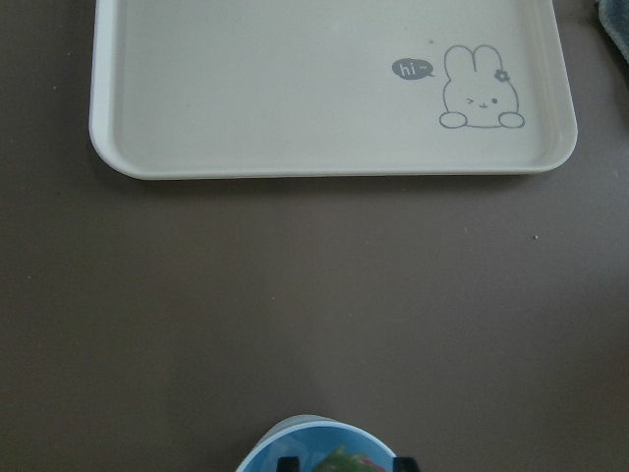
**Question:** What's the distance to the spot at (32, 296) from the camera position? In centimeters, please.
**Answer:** 25.5 centimeters.

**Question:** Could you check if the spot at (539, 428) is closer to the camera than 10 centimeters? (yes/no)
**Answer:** No.

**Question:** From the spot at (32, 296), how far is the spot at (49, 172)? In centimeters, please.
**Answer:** 7.3 centimeters.

